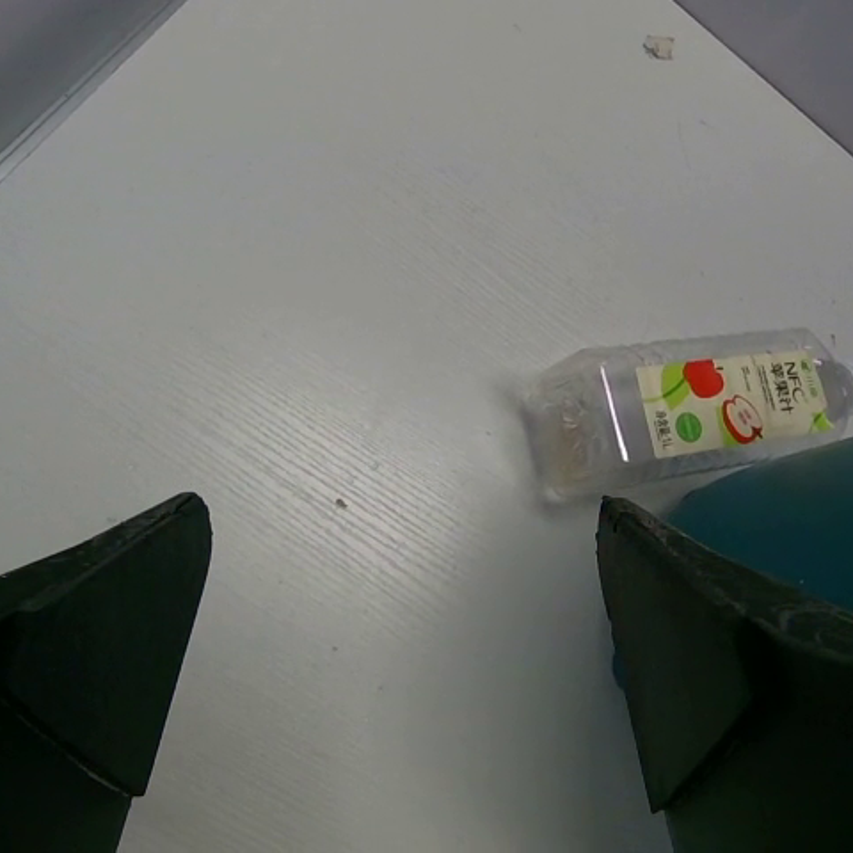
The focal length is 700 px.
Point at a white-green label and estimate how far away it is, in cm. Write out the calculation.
Location: (709, 404)
Endpoints: (727, 358), (740, 444)
Apparent span = sqrt((740 - 727)**2 + (444 - 358)**2) = 87 px
Real span ~ 5.0 cm
Distance from the camera = focal length * real span / apparent span = 700 * 5.0 / 87 = 40.2 cm
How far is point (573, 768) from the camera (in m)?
0.406
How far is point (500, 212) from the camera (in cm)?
46.4
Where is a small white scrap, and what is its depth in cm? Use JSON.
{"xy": [658, 45], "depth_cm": 53.8}
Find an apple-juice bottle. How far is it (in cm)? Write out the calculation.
Location: (619, 416)
Endpoints: (685, 341), (710, 468)
Apparent span = sqrt((710 - 685)**2 + (468 - 341)**2) = 129 px
Real span ~ 7.3 cm
Distance from the camera = focal length * real span / apparent span = 700 * 7.3 / 129 = 39.6 cm
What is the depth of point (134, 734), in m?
0.112
